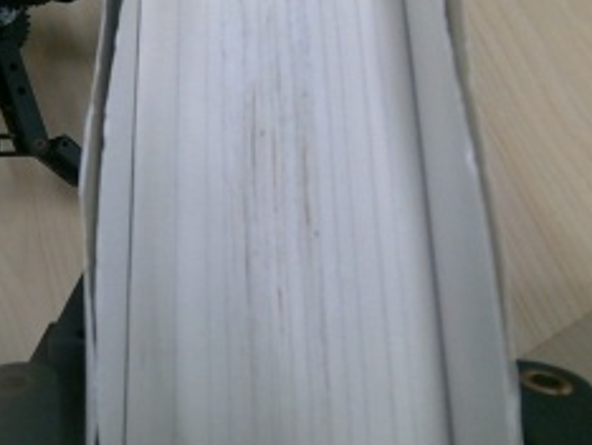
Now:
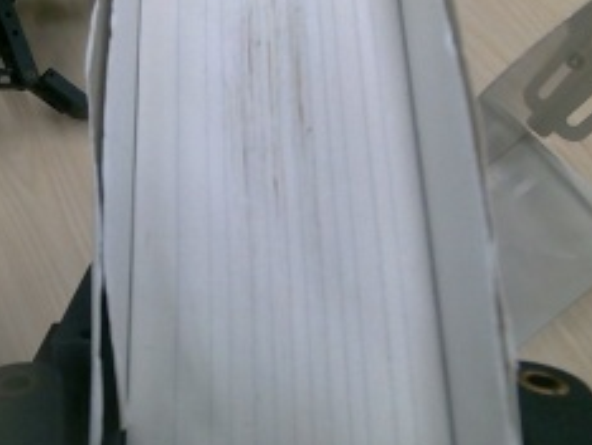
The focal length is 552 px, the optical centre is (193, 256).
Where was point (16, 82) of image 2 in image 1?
[19, 150]
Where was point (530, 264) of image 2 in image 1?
out of view
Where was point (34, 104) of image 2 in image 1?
[37, 171]
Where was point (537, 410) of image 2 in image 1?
on the gripper
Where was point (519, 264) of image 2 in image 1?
out of view
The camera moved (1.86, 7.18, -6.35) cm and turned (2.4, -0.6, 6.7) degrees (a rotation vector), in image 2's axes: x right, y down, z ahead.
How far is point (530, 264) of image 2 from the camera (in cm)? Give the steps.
Match in image 1: out of view, so can't triangulate
Depth by eye ≈ 30.0 cm
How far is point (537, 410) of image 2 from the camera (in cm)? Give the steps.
Match in image 1: it moves with the camera, so can't triangulate
Depth by eye ≈ 6.8 cm
